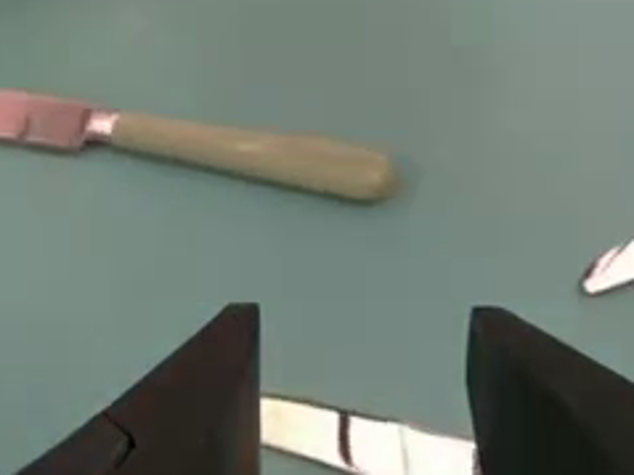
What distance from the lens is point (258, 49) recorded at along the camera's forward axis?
31.6 cm

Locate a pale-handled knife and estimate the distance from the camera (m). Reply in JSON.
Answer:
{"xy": [348, 444], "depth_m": 0.250}

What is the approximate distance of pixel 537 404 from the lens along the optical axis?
84 millimetres

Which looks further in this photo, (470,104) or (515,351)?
(470,104)

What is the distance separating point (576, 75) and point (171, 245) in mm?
163

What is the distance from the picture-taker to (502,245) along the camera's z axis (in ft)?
0.935

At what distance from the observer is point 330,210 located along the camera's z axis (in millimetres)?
286

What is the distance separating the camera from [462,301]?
27.5 centimetres

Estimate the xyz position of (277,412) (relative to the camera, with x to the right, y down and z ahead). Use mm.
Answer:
(-12, 51, 253)

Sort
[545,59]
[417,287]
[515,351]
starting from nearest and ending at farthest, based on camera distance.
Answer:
[515,351]
[417,287]
[545,59]

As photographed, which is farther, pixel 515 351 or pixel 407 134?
pixel 407 134

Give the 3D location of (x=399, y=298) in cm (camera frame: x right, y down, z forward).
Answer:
(2.6, 1.9, 27.4)

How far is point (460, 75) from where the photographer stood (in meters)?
0.317

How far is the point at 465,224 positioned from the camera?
288 mm

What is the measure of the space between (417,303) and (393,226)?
1.10 inches

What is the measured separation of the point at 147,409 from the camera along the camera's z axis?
0.247 ft

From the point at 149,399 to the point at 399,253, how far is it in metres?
0.208

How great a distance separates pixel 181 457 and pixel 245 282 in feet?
0.676
